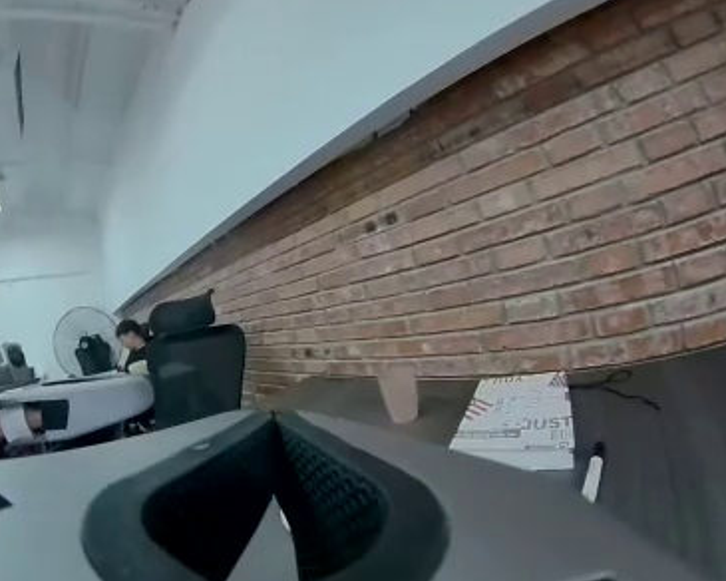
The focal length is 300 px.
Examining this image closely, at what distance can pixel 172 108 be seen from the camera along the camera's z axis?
1.27m

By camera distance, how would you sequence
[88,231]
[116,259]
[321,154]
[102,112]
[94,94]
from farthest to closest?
1. [88,231]
2. [116,259]
3. [102,112]
4. [94,94]
5. [321,154]

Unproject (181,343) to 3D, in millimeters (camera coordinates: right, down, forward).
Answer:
(-716, 229, 1064)

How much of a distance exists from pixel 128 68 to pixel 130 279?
6.232ft

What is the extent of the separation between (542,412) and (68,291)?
190.38 inches

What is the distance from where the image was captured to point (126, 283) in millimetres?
2340

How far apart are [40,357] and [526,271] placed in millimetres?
4930

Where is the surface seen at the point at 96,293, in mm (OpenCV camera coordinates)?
(-3633, 113, 3129)

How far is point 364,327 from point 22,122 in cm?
348.4

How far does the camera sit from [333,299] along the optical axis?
3.233 ft

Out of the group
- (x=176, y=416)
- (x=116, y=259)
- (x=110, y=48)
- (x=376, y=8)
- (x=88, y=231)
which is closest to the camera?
(x=376, y=8)

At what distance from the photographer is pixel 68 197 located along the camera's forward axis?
278.3 centimetres

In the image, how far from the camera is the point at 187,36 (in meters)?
1.09

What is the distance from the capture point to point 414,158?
736mm

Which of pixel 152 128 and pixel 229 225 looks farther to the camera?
pixel 152 128

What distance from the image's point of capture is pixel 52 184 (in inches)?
93.57

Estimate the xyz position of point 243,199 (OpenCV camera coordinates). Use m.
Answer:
(-0.414, -0.323, 0.976)

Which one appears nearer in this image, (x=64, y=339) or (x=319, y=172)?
(x=319, y=172)

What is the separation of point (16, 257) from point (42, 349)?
4.402 feet

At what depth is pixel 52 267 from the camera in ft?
8.87

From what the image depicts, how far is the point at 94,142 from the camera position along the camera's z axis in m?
2.15

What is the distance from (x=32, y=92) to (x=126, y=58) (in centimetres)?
93.6

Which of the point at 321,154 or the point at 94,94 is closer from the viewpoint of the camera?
the point at 321,154
